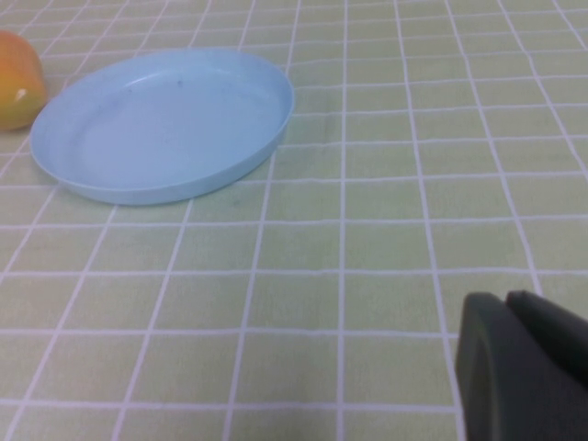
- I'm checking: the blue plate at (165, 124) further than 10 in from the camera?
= Yes.
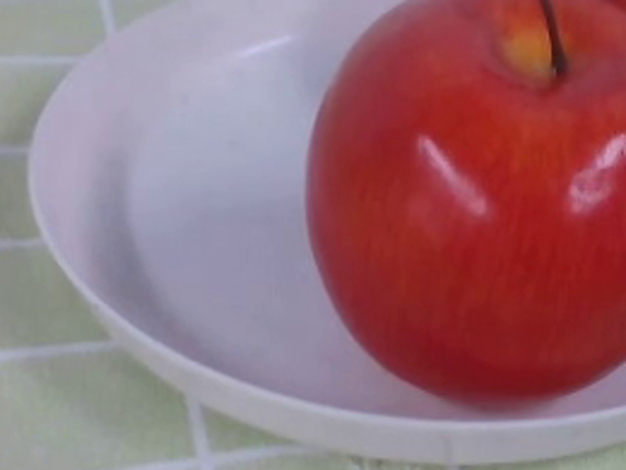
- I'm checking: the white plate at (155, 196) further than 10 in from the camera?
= Yes.
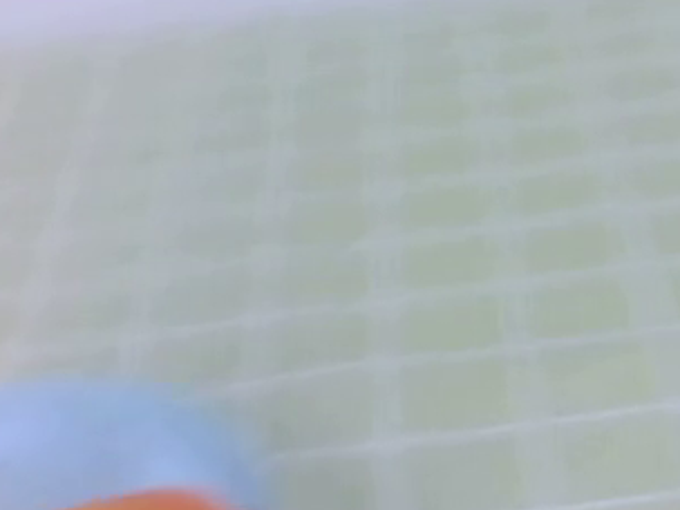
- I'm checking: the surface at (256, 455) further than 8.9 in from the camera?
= Yes.
